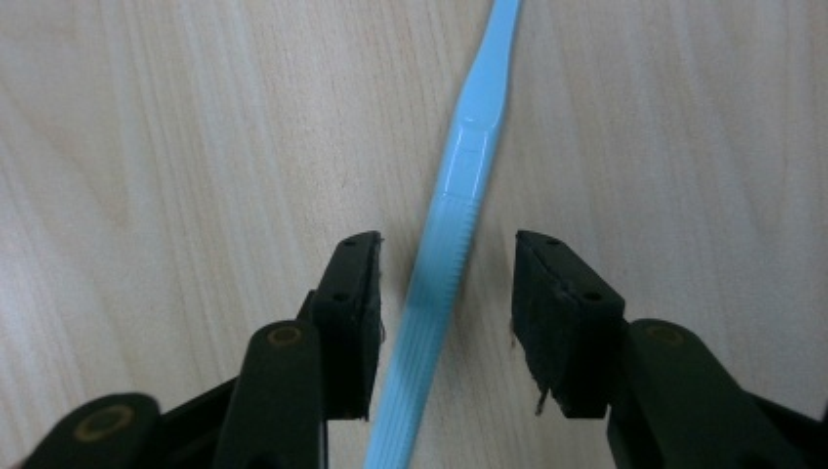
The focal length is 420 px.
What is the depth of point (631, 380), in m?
0.060
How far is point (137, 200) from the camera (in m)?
0.124
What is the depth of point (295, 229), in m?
0.120
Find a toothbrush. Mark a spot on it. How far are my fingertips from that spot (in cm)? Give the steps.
Where the fingertips would meet: pixel (452, 258), depth ≈ 11.2 cm
Toothbrush: pixel (481, 102), depth ≈ 10.8 cm
Ahead = object depth - fingertip depth = 10.8 - 11.2 = -0.4 cm
Right of the fingertips ≈ 0.7 cm
Down from the fingertips ≈ -4.0 cm
Distance = √(ahead² + right² + down²) = √((-0.4)² + 0.7² + (-4.0)²) = 4.1 cm
